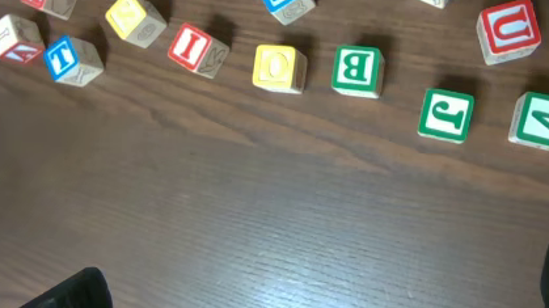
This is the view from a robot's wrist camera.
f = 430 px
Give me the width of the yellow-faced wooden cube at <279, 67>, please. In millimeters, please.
37 mm
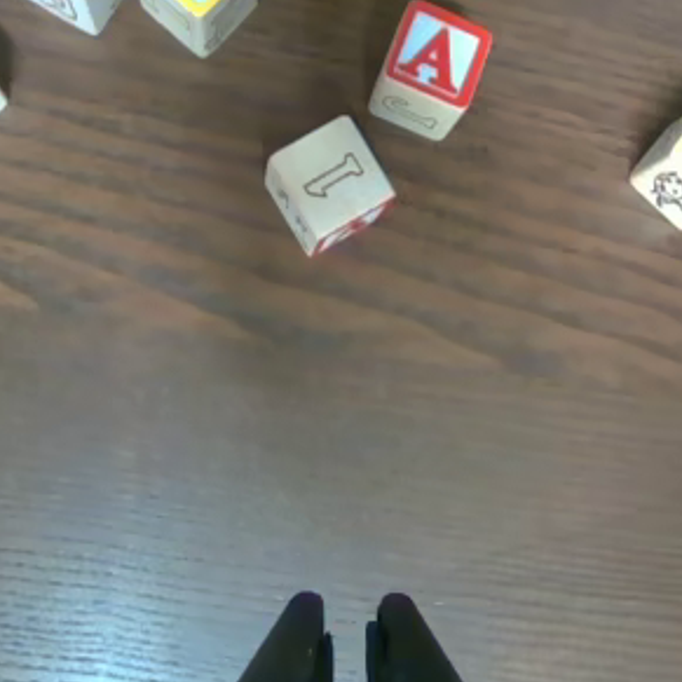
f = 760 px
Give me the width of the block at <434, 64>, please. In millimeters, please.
29 mm
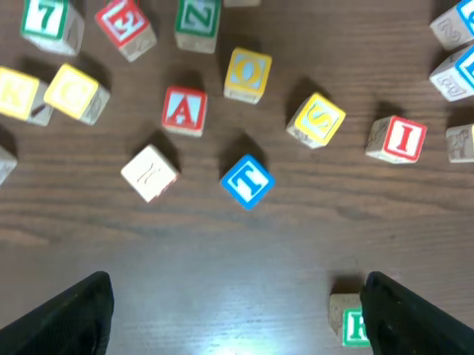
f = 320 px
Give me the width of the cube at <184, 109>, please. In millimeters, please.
30 mm
